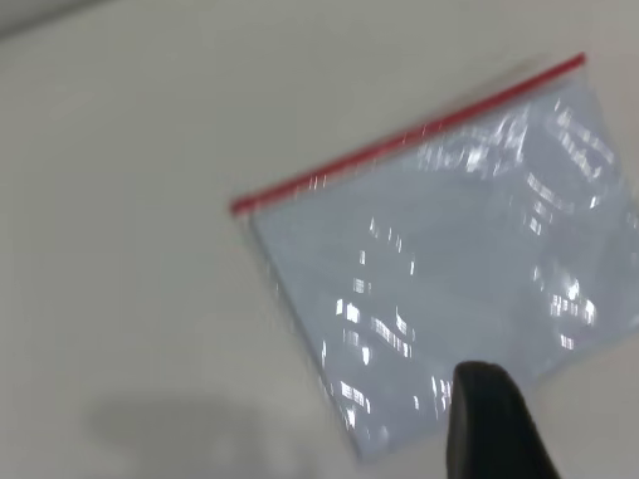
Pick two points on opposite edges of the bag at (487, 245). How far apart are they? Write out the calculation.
True span ~ 27.6 cm
Opposite edges: (298, 332), (625, 182)
Span in pixels = sqrt((625 - 298)**2 + (332 - 182)**2) = 360 px
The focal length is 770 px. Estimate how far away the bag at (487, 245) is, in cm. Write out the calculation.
Distance from the camera = focal length * true span / span in pixels = 770 * 27.6 / 360 = 59.0 cm
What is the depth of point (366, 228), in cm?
55.4
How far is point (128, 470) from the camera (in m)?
0.51
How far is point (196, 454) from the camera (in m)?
0.51
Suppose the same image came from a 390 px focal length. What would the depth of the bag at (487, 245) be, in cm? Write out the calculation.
Distance from the camera = focal length * true span / span in pixels = 390 * 27.6 / 360 = 29.9 cm
